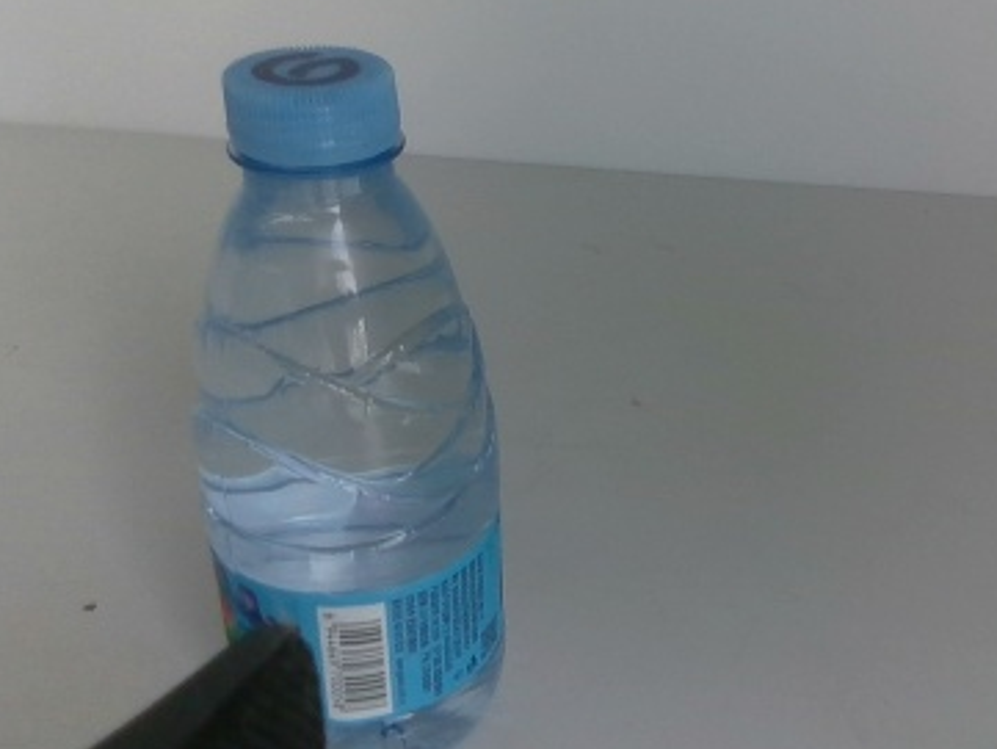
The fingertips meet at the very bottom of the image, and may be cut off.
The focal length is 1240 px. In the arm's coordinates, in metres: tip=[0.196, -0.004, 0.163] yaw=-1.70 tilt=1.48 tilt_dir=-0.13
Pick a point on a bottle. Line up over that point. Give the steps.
Bottle: at (352, 404)
Spot straight below the gripper: below the picture
Gap right in the picture ≈ -0.061 m
Gap up in the picture ≈ 0.123 m
Picture right, in the arm's axes = (cos(yaw), sin(yaw)) = (cos(-1.70), sin(-1.70)) = (-0.129, -0.992)
Picture up, in the arm's axes = (-sin(yaw), cos(yaw)) = (0.992, -0.129)
Move = gap right * picture right + gap up * picture up = -0.061 * (-0.129, -0.992) + 0.123 * (0.992, -0.129) = (0.130, 0.045) m
New position = tip + move = (0.196, -0.004) + (0.130, 0.045) = (0.326, 0.041) m
Length of the move = sqrt(0.130^2 + 0.045^2) = 0.138 m
Lined up to begin with (within 0.02 m)? 0.138 >= 0.02, so no
